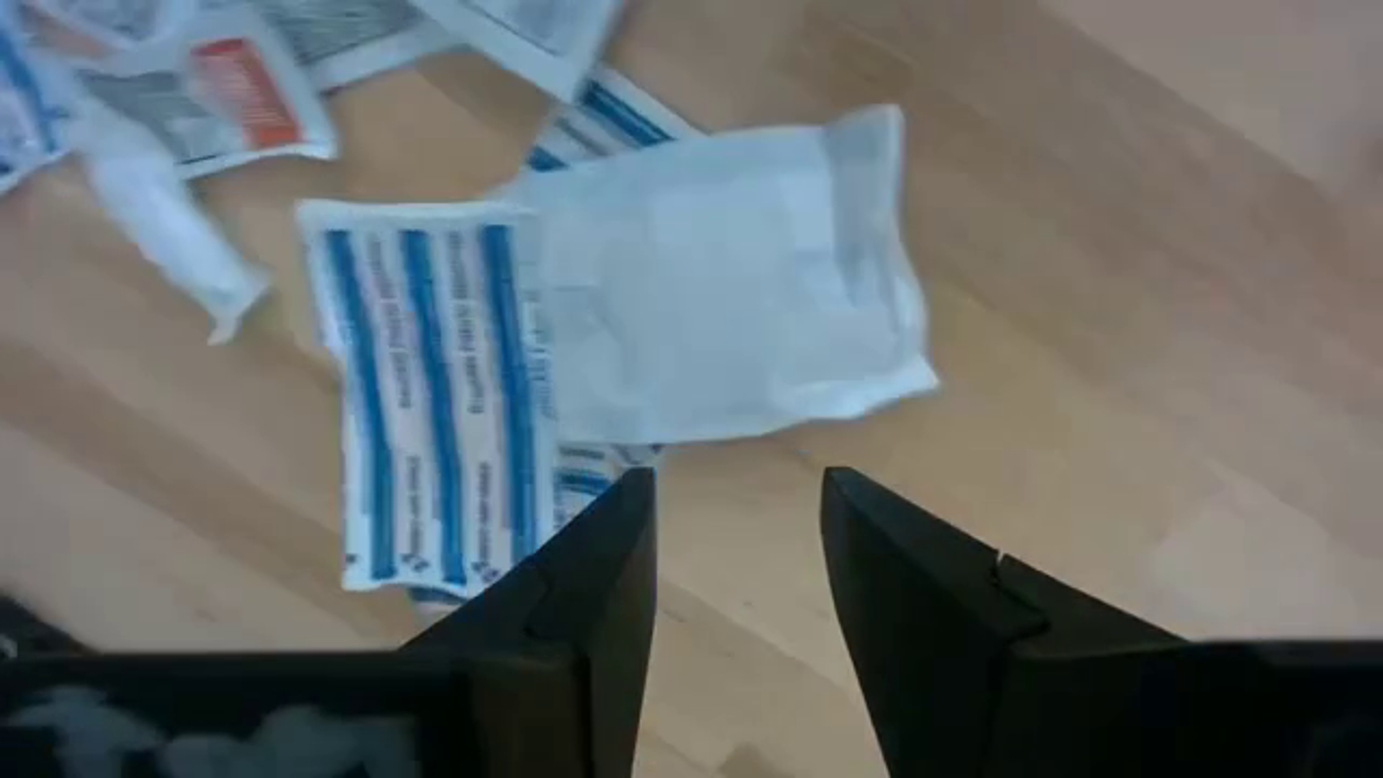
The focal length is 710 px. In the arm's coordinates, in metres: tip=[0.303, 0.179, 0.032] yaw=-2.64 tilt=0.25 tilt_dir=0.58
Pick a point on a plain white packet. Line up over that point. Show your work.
Plain white packet: pixel (737, 310)
Spot straight below the gripper: (785, 418)
Offset right in the image ≈ -0.010 m
Offset up in the image ≈ 0.021 m
Image right, in the arm's axes = (cos(yaw), sin(yaw)) = (cos(-2.64), sin(-2.64)) = (-0.877, -0.481)
Image up, in the arm's axes = (-sin(yaw), cos(yaw)) = (0.481, -0.877)
Move = offset right × image right + offset up × image up = -0.010 × (-0.877, -0.481) + 0.021 × (0.481, -0.877) = (0.019, -0.014) m
Goal = tip + move = (0.303, 0.179) + (0.019, -0.014) = (0.322, 0.165) m
Distance to move = √(0.019² + (-0.014)²) = 0.024 m
Lined up already (within 0.02 m)? 0.024 ≥ 0.02, so no
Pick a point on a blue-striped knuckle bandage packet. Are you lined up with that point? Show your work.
Blue-striped knuckle bandage packet: pixel (420, 269)
Spot straight below the gripper: (785, 418)
Offset right in the image ≈ -0.078 m
Offset up in the image ≈ 0.027 m
Image right, in the arm's axes = (cos(yaw), sin(yaw)) = (cos(-2.64), sin(-2.64)) = (-0.877, -0.481)
Image up, in the arm's axes = (-sin(yaw), cos(yaw)) = (0.481, -0.877)
Move = offset right × image right + offset up × image up = -0.078 × (-0.877, -0.481) + 0.027 × (0.481, -0.877) = (0.081, 0.014) m
Goal = tip + move = (0.303, 0.179) + (0.081, 0.014) = (0.384, 0.193) m
Distance to move = √(0.081² + 0.014²) = 0.082 m
Lined up (within 0.02 m)? 0.082 ≥ 0.02, so no
